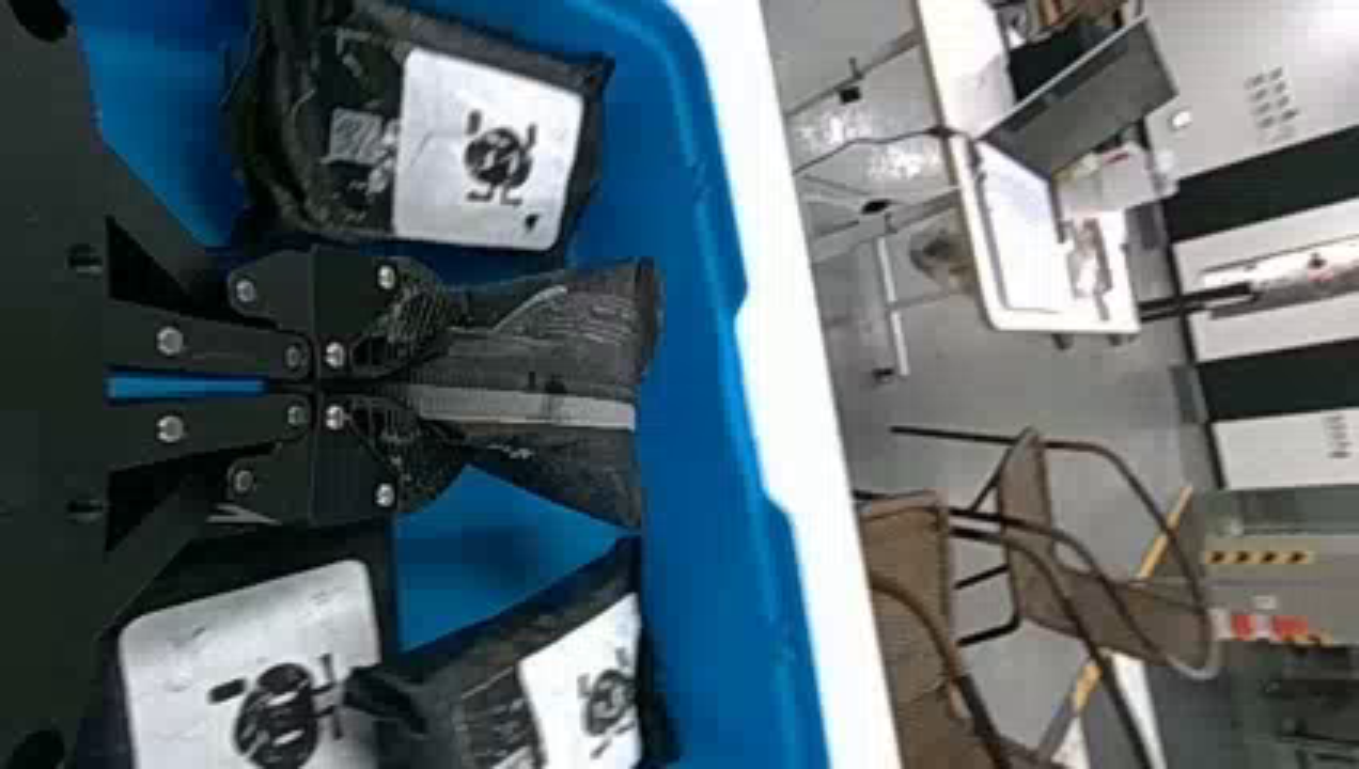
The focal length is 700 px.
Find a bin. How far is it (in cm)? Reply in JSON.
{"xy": [758, 587], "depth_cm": 26.3}
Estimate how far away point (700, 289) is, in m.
0.273
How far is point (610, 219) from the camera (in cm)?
29.7
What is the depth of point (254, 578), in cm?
16.5
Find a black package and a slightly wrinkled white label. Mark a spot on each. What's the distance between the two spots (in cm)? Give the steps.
Black package: at (418, 129), depth ≈ 20.9 cm
Slightly wrinkled white label: at (488, 120), depth ≈ 22.3 cm
Difference across the image ≈ 1.9 cm
Depth difference = 22.3 - 20.9 = 1.4 cm
Total distance = √(difference across the image² + depth difference²) = √(1.9² + 1.4²) = 2.4 cm
